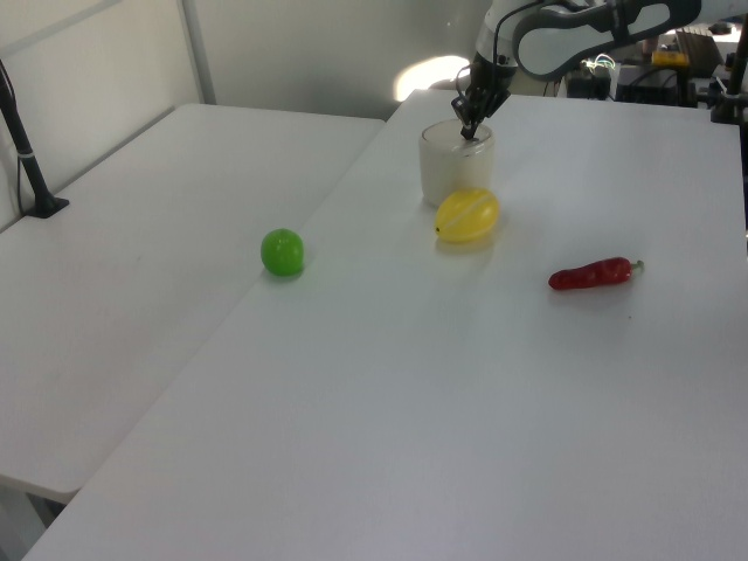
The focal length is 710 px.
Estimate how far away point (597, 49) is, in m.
0.99
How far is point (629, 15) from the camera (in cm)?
94.3
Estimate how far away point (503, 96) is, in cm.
128.6
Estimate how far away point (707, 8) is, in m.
0.92
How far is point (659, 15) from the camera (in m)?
0.93
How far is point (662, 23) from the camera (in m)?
0.93
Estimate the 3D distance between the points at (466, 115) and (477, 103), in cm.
2.7
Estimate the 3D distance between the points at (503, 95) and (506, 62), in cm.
13.2
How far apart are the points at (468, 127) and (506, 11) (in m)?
0.25
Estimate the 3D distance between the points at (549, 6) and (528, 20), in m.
0.05
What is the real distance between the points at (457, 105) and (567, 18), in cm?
28.2
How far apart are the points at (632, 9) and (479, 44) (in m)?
0.29
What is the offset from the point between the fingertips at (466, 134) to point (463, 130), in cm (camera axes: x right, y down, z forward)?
-0.9, -0.5, -1.7
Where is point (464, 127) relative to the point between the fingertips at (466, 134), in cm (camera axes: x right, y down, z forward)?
-0.7, -0.8, -2.3
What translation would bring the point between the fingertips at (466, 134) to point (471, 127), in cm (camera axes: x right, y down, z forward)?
0.5, -0.7, -2.7
